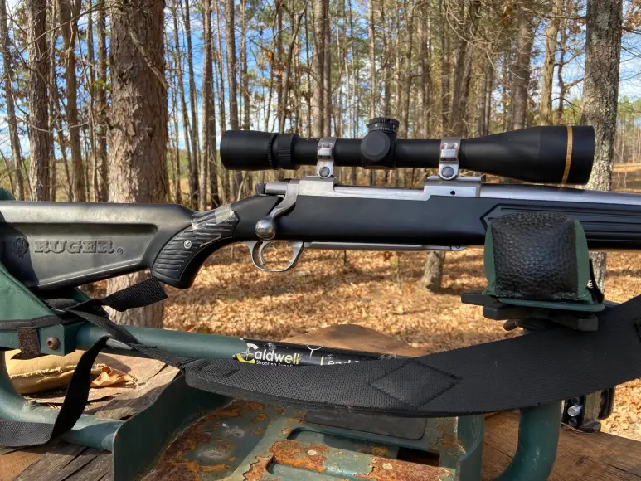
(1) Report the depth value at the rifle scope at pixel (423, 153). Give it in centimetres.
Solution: The camera is 53.5cm from the rifle scope at pixel (423, 153).
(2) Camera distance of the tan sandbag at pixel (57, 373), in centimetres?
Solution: It's 64.5cm away.
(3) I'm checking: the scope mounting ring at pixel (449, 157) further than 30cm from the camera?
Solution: Yep
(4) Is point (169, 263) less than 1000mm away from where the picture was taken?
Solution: Yep
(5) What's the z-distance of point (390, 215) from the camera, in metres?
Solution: Looks like 0.541m.
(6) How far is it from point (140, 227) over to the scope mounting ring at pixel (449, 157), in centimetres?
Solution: I'd say 28.6cm.
